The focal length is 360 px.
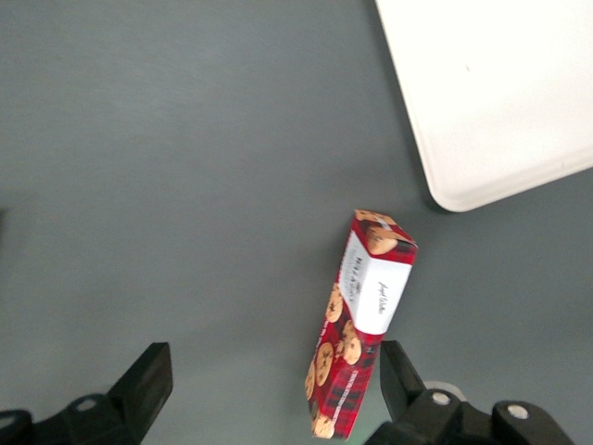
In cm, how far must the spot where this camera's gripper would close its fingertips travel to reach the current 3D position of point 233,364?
32.5

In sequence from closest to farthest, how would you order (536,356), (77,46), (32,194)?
(77,46), (32,194), (536,356)

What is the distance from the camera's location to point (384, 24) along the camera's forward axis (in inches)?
12.98

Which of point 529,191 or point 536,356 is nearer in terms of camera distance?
point 529,191

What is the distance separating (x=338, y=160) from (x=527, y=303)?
29.1 cm

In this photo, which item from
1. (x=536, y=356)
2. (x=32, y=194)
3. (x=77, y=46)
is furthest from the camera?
(x=536, y=356)

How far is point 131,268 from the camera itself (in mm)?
406

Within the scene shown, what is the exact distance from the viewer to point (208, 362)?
45.4cm

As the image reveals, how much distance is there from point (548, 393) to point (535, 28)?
444mm

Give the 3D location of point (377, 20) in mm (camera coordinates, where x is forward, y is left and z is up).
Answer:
(331, -73, 191)

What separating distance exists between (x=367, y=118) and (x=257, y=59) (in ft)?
0.394

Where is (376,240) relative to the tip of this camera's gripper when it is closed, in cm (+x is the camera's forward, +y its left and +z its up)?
(16.1, -8.2, 4.0)

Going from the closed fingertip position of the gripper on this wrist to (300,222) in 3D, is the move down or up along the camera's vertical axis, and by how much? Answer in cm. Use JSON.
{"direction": "up", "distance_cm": 5.8}

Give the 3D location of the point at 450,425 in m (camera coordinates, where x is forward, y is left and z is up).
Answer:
(0.092, -0.039, -0.051)

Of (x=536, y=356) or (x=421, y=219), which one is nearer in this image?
(x=421, y=219)

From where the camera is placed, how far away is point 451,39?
33.3 centimetres

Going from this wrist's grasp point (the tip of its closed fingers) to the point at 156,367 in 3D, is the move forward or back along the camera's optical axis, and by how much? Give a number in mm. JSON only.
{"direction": "back", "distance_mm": 31}

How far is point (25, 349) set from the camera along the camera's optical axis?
1.436 ft

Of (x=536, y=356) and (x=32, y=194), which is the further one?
(x=536, y=356)

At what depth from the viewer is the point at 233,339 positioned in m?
0.443

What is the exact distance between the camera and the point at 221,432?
495 mm

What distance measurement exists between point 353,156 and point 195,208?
17.6 centimetres

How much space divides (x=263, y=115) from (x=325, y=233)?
5.56 inches

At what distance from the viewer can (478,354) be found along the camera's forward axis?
454 millimetres

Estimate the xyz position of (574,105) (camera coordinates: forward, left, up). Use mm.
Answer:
(354, -273, 121)

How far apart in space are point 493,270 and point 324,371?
229mm

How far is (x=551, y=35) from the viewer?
33.6cm
